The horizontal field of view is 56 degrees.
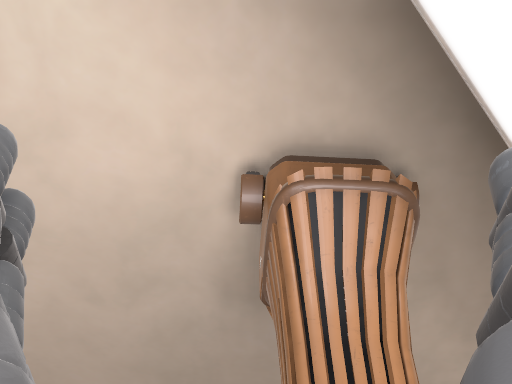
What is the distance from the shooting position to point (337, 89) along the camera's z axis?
3.815 feet

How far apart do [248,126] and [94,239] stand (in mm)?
611

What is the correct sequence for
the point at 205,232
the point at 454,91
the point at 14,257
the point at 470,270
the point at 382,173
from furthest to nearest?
the point at 470,270 → the point at 205,232 → the point at 454,91 → the point at 382,173 → the point at 14,257

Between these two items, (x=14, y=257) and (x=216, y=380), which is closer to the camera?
(x=14, y=257)

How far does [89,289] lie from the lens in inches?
62.53

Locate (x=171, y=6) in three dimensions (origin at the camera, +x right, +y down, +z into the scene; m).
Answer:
(-0.184, -0.405, 1.043)

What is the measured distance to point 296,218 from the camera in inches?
39.63

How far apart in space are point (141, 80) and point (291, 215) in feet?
1.60

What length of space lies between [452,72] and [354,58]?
0.789 ft

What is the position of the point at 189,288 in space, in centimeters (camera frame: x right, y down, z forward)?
(-22.1, 32.1, 158.8)

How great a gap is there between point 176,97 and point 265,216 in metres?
0.36

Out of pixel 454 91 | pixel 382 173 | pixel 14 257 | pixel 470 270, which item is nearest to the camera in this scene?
pixel 14 257

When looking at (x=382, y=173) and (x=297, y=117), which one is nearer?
(x=382, y=173)

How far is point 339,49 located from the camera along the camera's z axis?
1103mm

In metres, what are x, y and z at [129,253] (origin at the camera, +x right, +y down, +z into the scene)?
(-0.394, 0.192, 1.490)

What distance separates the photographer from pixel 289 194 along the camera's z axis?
100.9cm

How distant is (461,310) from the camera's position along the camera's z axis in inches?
65.52

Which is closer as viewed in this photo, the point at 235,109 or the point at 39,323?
the point at 235,109

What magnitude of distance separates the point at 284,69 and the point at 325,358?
64.9 centimetres

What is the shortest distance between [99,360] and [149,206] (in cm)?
80.8

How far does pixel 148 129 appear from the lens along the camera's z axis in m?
1.23

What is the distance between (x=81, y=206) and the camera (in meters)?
1.38

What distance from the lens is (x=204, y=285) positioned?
1.58 meters
